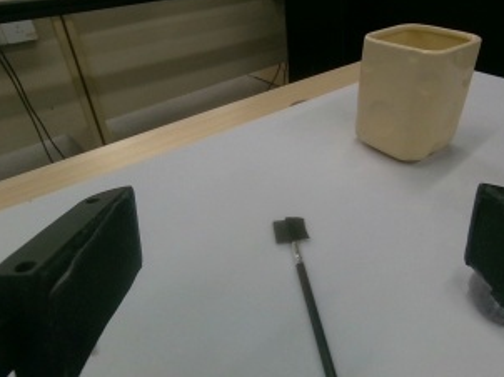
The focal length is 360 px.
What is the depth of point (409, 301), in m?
0.228
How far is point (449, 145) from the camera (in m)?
0.373
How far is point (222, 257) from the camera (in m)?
0.261
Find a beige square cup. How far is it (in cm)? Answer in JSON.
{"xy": [421, 55], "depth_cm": 28.7}
